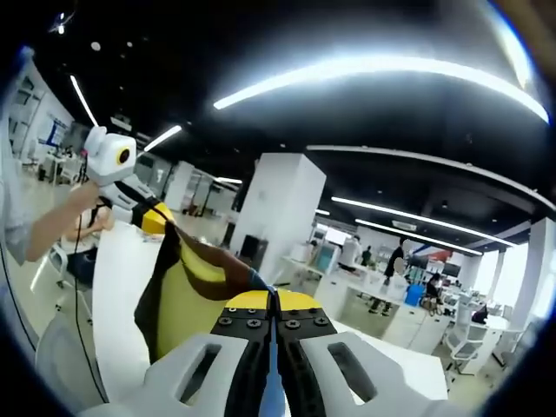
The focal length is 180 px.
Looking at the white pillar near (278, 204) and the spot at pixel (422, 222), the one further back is the spot at pixel (422, 222).
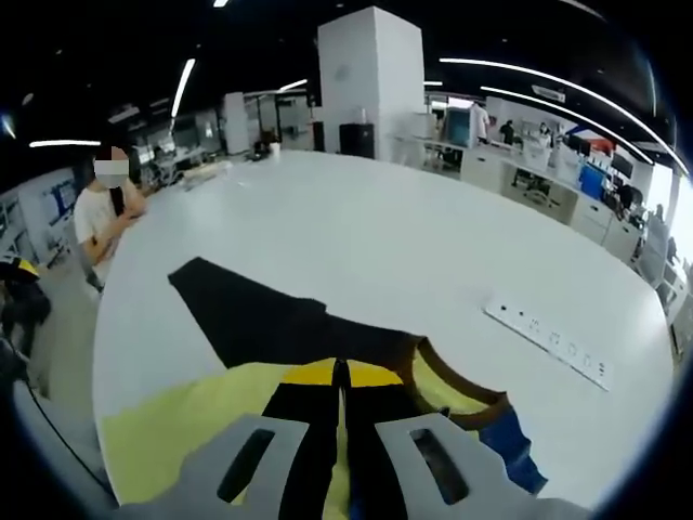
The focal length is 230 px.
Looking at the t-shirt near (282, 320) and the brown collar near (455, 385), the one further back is the t-shirt.
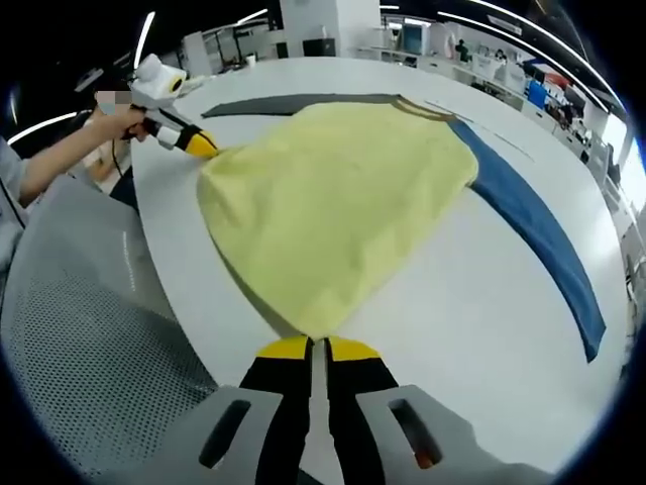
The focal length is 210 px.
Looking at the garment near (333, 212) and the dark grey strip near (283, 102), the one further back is the dark grey strip.
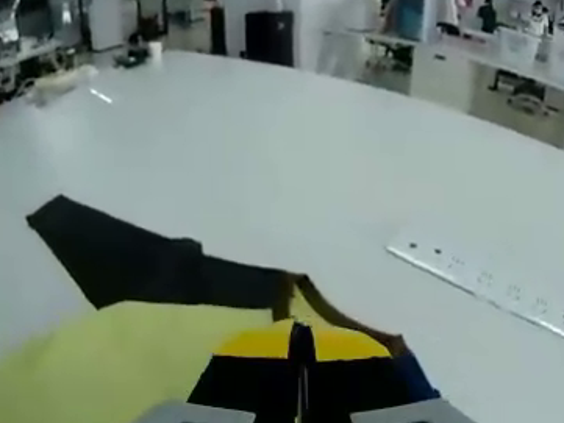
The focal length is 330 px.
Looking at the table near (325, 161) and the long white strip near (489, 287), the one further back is the table.
